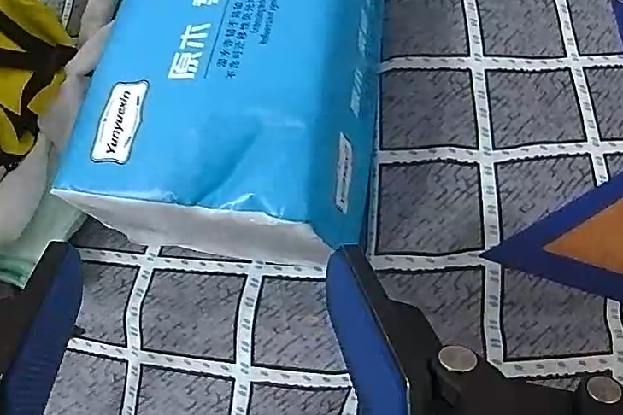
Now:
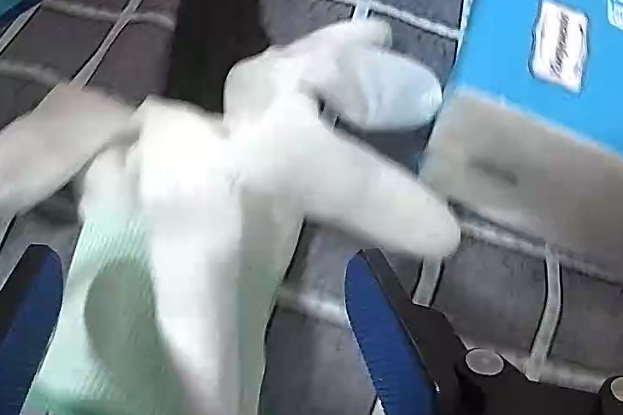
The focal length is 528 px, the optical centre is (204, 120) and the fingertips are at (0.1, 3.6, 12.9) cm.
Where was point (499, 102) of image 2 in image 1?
[74, 190]
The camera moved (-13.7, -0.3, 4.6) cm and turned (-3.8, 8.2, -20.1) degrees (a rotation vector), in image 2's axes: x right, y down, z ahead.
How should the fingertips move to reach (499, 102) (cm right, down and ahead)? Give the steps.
In image 1: (74, 190)
Lens distortion: too large to triangulate
Depth by eye ~ 11.0 cm
Right of the camera ~ 6.9 cm
Down from the camera ~ -0.4 cm
From the fingertips = (right, down, depth) - fingertips = (6.9, -0.4, 11.0) - (0.1, 3.6, 12.9) = (6.8, -4.0, -1.9) cm
Between the fingers? no
